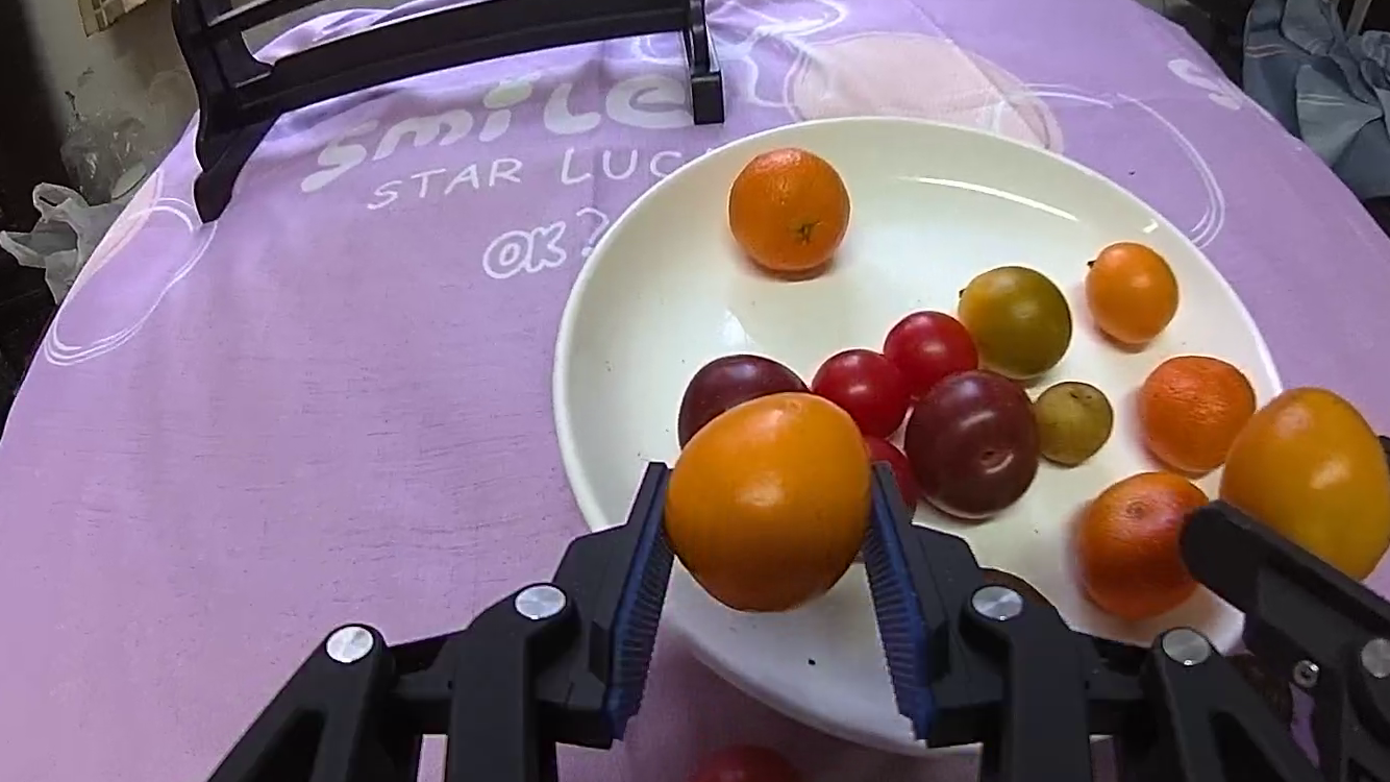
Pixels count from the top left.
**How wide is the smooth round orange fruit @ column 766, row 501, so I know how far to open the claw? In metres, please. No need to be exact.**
0.03 metres

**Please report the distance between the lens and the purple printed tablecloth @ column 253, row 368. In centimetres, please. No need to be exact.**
21 centimetres

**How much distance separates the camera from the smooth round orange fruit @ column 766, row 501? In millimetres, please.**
96 millimetres

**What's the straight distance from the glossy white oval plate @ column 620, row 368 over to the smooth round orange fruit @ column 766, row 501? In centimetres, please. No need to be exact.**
12 centimetres

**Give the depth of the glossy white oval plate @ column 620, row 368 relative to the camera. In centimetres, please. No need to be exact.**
20 centimetres

